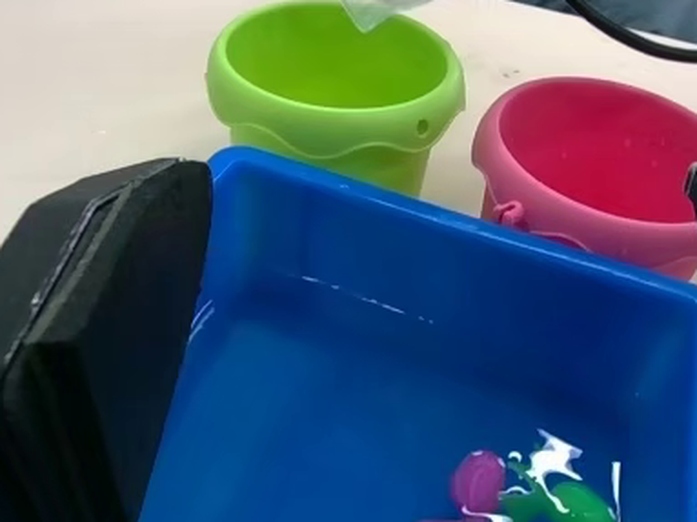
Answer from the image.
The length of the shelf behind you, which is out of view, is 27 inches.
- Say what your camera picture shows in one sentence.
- A blue bin with a few small purple, green and white items in it sits on a pale surface beside a lime green bucket and a pink bucket, with a black gripper part at the left.
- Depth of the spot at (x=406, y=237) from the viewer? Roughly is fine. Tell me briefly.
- About 27 cm.
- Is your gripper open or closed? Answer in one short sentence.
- It looks open.
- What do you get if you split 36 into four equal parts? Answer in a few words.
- Nine in each part
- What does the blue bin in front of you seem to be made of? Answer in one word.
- Plastic
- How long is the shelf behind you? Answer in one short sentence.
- The shelf is 27 inches long.
